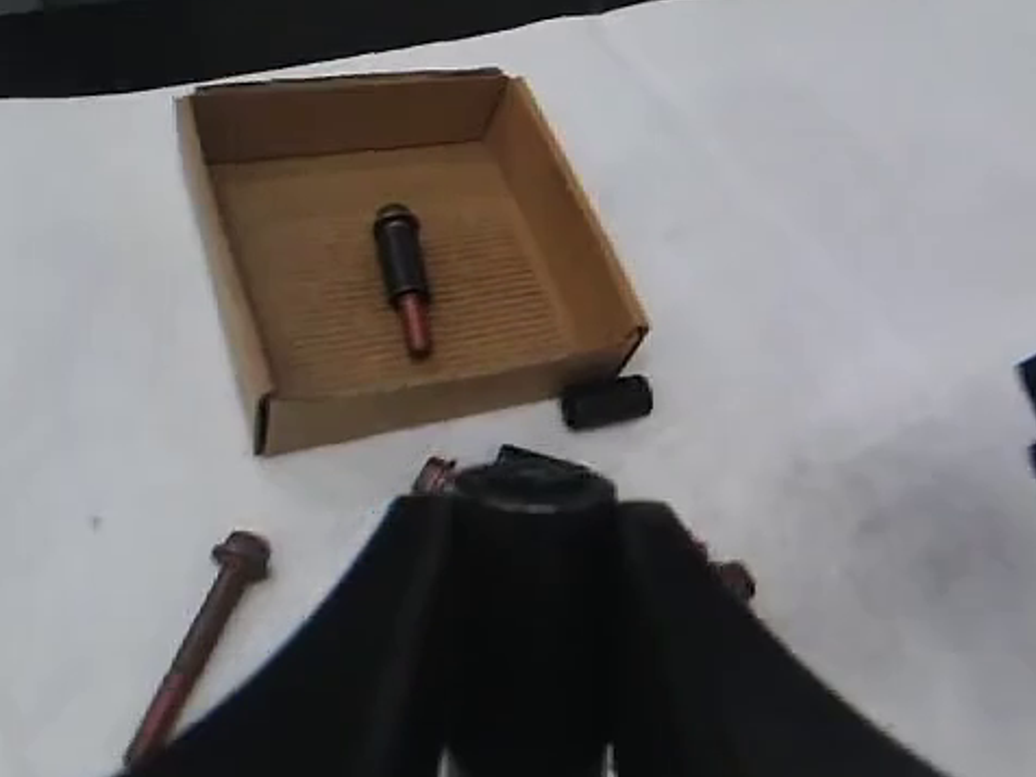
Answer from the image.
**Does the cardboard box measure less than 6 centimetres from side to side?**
no

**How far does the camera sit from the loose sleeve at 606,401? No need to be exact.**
about 43 centimetres

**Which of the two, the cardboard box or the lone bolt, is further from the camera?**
the cardboard box

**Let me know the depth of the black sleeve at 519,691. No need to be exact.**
about 10 centimetres

